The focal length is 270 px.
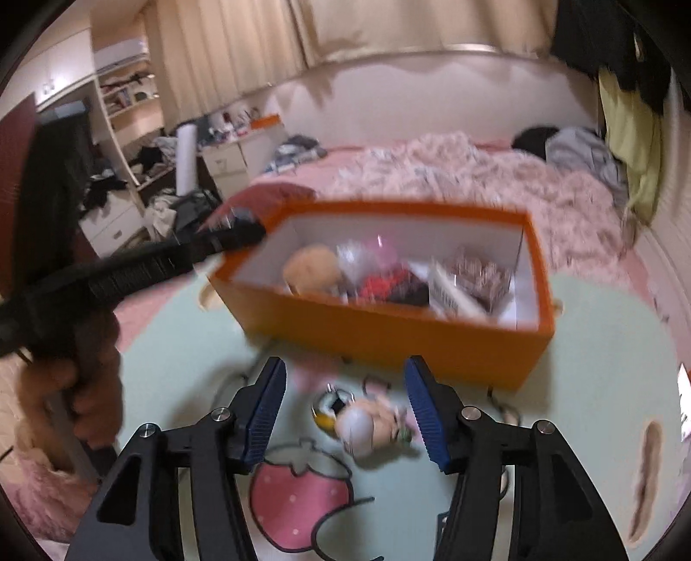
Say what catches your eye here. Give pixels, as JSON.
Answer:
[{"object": "small figurine keychain", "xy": [367, 421]}]

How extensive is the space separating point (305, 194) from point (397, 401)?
992mm

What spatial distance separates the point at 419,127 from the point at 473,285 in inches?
53.26

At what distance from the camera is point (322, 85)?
1186 mm

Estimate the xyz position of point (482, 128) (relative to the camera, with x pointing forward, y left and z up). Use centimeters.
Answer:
(101.5, -68.6, 82.8)

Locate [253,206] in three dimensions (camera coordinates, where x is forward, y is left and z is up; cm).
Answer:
(86.1, 32.4, 30.7)

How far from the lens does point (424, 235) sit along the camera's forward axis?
0.745 feet

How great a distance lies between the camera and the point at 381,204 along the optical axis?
0.740 feet

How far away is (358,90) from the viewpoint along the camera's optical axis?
114.3 cm

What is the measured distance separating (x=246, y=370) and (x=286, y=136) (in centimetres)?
173.0

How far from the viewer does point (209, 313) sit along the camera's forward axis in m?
0.27

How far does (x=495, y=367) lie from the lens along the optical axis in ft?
0.41

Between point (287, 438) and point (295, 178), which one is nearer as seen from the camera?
point (287, 438)

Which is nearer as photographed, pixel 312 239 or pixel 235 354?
pixel 235 354

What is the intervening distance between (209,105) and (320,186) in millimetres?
1349

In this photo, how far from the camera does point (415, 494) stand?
0.11m

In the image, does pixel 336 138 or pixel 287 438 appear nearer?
pixel 287 438

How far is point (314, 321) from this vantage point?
0.16 m
